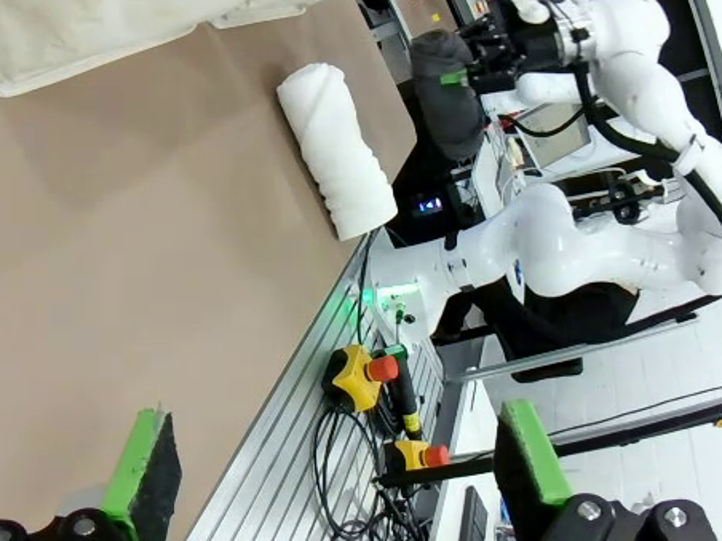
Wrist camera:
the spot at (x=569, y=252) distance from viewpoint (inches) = 36.1
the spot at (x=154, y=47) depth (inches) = 18.7
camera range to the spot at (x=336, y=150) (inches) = 25.9
